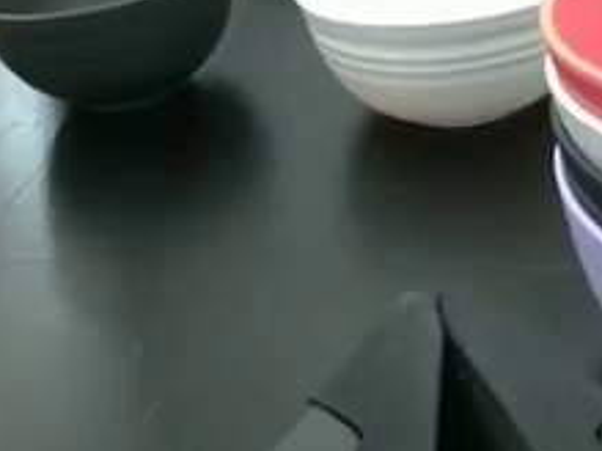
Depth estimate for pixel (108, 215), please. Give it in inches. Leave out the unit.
15.7
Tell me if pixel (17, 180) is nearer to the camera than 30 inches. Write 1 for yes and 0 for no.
1
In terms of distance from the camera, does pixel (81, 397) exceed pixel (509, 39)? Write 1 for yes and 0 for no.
0
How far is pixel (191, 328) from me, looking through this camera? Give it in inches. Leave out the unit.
12.7
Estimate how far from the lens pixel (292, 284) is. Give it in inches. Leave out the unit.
13.0
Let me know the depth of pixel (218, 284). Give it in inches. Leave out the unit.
13.4
